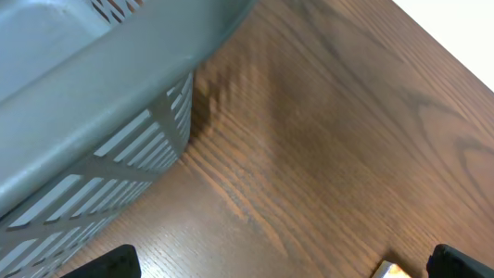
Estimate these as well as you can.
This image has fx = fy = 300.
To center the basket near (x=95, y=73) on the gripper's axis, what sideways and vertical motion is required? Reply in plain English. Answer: Adjust 1.9 in left and 2.2 in up.
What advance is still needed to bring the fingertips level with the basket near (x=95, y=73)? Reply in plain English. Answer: Estimated 0.4 in.
